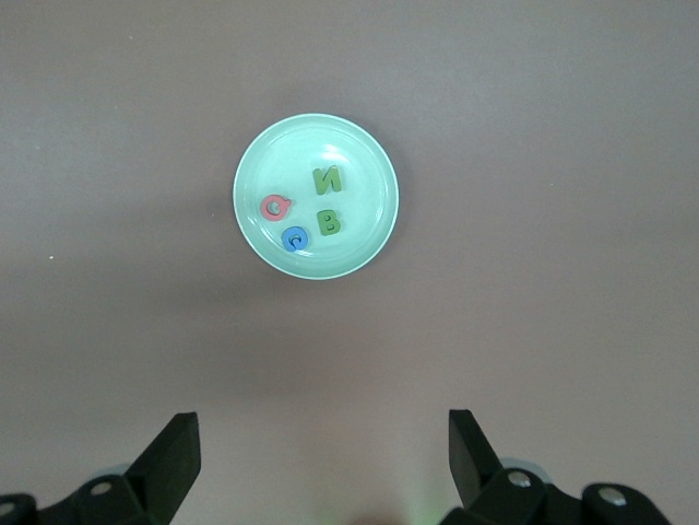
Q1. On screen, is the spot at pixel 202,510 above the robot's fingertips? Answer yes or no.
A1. no

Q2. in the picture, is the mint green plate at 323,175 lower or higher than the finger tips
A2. higher

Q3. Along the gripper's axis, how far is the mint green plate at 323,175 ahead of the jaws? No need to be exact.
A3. 15 inches

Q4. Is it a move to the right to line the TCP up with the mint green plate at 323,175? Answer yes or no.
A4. no

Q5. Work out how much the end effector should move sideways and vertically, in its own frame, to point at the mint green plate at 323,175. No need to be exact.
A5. left 1 inch / up 5 inches

